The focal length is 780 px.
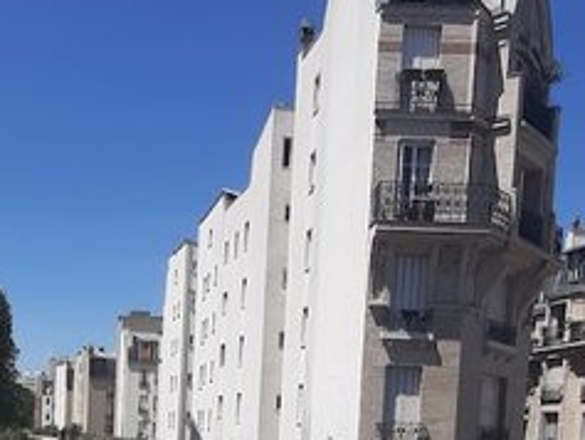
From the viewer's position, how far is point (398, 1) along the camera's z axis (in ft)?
80.5

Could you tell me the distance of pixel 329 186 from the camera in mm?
27974

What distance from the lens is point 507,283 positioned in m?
26.5

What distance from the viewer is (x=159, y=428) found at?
218 feet

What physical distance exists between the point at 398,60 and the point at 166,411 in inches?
1760

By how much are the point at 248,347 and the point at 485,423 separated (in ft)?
54.5

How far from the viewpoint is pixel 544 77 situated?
28540 mm

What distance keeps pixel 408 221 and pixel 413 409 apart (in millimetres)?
5500

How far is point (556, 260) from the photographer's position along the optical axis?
2715cm

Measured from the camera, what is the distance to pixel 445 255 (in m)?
24.0

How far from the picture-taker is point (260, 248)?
38.4m

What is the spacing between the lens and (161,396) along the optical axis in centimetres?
6611

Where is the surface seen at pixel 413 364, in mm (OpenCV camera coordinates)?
(3474, 4318, 23403)

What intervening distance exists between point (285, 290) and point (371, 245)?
553 inches

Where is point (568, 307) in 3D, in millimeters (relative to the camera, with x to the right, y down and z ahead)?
(15691, 5250, 47510)

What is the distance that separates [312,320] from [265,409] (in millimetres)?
9252

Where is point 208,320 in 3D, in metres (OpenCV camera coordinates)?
(-5.62, 6.64, 50.53)

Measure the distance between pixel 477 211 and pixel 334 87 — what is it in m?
7.55
